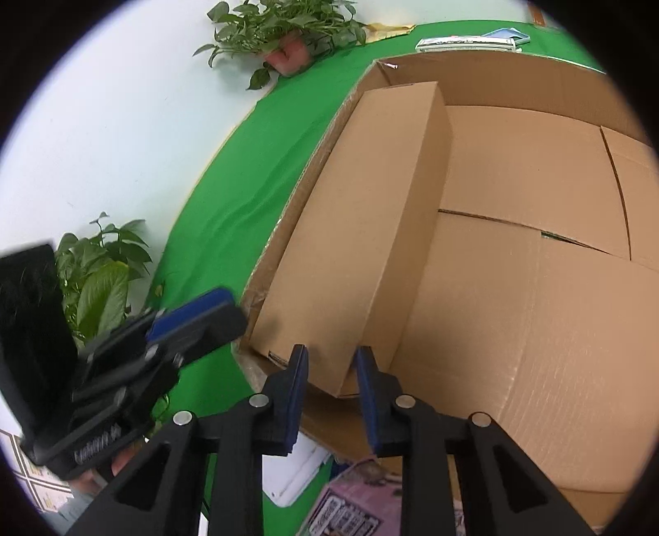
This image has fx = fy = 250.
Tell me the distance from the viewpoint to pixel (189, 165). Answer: 560 millimeters
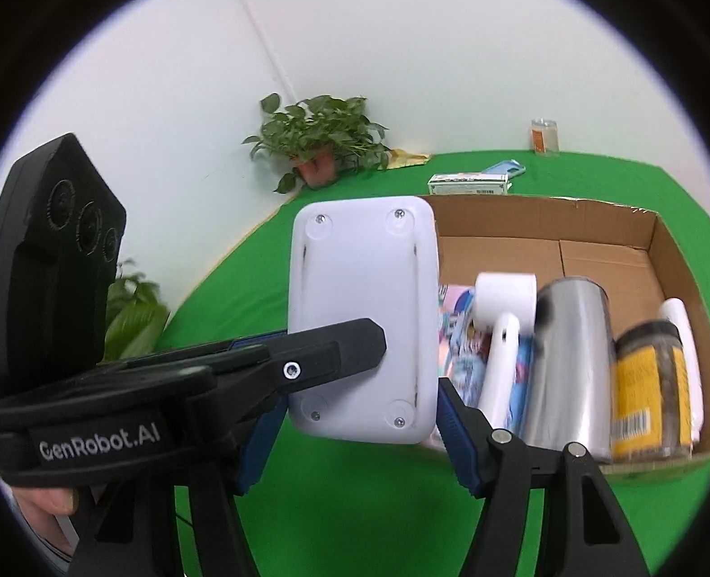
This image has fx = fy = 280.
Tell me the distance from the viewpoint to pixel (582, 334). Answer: 140 millimeters
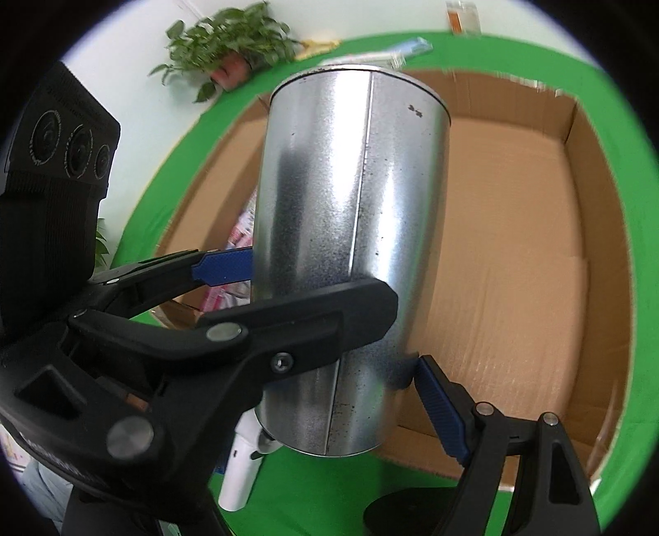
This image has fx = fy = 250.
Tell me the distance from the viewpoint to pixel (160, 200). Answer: 484 millimeters
